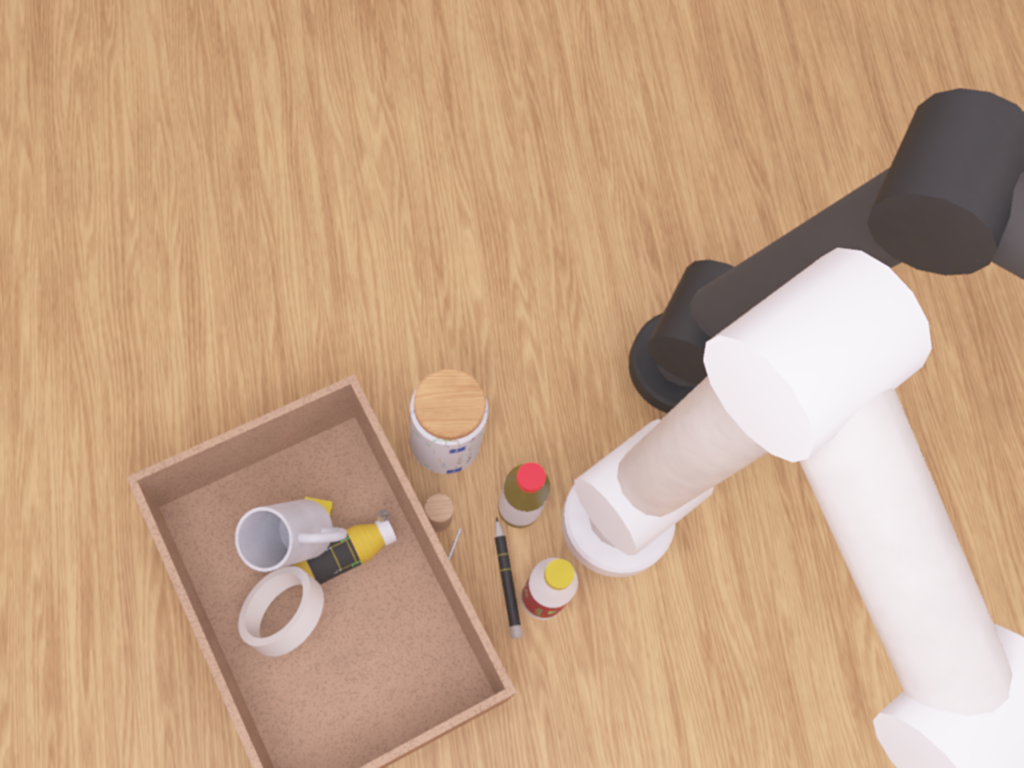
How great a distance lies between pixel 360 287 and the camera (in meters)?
1.416

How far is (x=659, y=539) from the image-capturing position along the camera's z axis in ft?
4.281

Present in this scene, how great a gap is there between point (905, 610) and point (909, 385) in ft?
2.369

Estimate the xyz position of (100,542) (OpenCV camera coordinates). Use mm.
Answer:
(-462, 178, 1283)

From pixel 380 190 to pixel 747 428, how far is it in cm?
81.4

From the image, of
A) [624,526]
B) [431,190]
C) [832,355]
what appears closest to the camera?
[832,355]

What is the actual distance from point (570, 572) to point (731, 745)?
297mm

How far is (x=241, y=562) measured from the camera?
128.6cm

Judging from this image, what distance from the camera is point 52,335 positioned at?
136.0cm

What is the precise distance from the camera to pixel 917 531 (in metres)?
0.750

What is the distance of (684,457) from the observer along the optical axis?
3.090 feet

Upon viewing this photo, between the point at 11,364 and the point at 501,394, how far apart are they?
0.578 metres

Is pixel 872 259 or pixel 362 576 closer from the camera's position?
pixel 872 259

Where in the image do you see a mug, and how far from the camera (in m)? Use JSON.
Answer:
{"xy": [272, 538], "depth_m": 1.239}

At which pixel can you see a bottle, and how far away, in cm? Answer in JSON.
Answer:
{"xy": [349, 551], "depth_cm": 125.9}

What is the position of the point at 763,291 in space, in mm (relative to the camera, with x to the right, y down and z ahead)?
(243, -89, 1105)

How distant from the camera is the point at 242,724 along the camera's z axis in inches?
43.99

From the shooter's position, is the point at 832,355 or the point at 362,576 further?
the point at 362,576

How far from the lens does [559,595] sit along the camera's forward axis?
1184 mm
